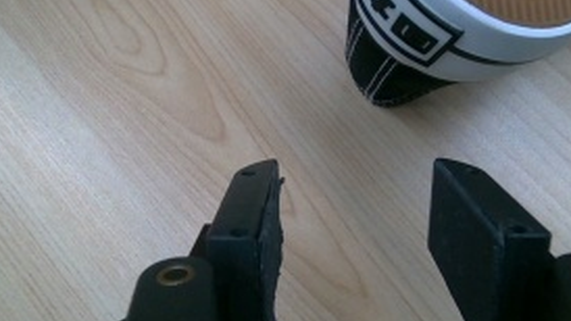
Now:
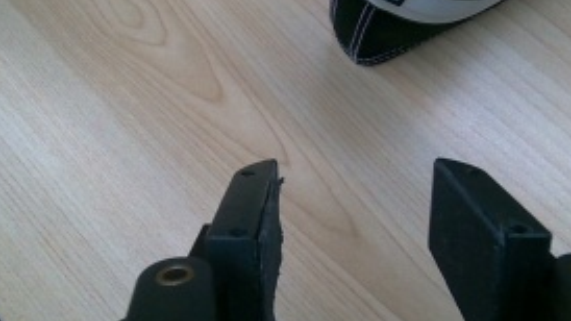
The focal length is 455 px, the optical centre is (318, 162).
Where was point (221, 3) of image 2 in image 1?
[226, 29]
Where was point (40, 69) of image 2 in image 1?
[28, 98]
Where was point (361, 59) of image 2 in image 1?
[378, 101]
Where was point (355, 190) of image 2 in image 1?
[365, 245]
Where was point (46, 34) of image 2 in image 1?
[35, 58]
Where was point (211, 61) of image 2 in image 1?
[213, 95]
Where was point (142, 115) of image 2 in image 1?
[137, 153]
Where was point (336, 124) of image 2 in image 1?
[347, 170]
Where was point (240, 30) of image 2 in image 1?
[246, 61]
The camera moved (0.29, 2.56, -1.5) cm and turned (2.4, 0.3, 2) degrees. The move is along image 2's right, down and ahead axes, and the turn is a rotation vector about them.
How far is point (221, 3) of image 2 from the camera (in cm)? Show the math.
Match in image 1: (226, 29)
Lens distortion: small
Corrected for the turn = (226, 29) rotated by (-2.4, -0.3, -2) degrees = (220, 53)
Shift in y = 53 − 3 = 50 px
Pixels from centre = 53 − 162 = -109 px
Depth = (focal length × move down − pixels from centre × move ahead) ÷ shift = (455 × 2.56 − (-109) × (-1.5)) ÷ 50 = (1164.8 − 163.5) ÷ 50 = 1001.3 ÷ 50 = 20.0 cm
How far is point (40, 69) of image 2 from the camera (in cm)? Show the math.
Match in image 1: (28, 98)
Lens distortion: small
Corrected for the turn = (28, 98) rotated by (-2.4, -0.3, -2) degrees = (24, 127)
Shift in y = 127 − 69 = 58 px
Pixels from centre = 127 − 162 = -35 px
Depth = (focal length × move down − pixels from centre × move ahead) ÷ shift = (455 × 2.56 − (-35) × (-1.5)) ÷ 58 = (1164.8 − 52.5) ÷ 58 = 1112.3 ÷ 58 = 19.2 cm
